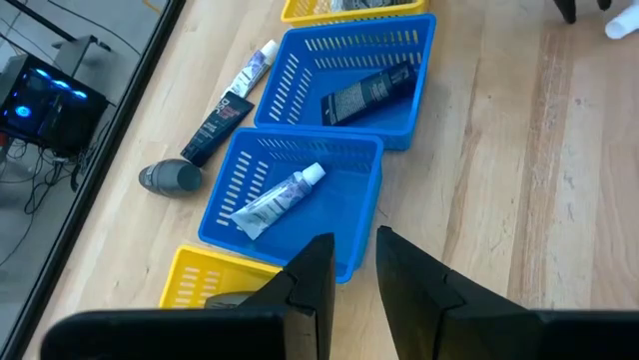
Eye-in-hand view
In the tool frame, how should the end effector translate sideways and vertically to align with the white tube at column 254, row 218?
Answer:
Move 7.7 centimetres left and 8.4 centimetres down.
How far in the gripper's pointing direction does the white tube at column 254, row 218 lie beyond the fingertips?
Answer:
18.7 centimetres ahead.
